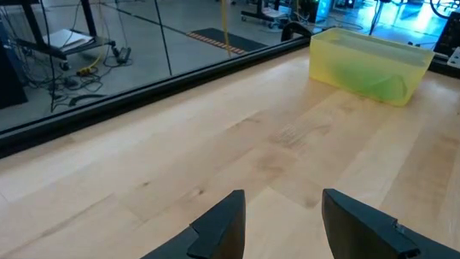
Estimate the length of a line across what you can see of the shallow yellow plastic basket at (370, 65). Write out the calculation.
True size ≈ 17.3 cm
Edges: (309, 52), (420, 79)
Apparent size = √((420 - 309)² + (79 - 52)²) = 114 px
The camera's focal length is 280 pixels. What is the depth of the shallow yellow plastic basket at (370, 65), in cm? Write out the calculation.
Depth = focal length · true size / apparent size = 280 · 17.3 / 114 = 42.5 cm
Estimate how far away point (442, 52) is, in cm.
68.5
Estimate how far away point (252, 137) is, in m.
0.328
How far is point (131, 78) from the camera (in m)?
2.363
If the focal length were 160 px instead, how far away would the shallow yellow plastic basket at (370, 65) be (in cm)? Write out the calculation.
Depth = focal length · true size / apparent size = 160 · 17.3 / 114 = 24.3 cm
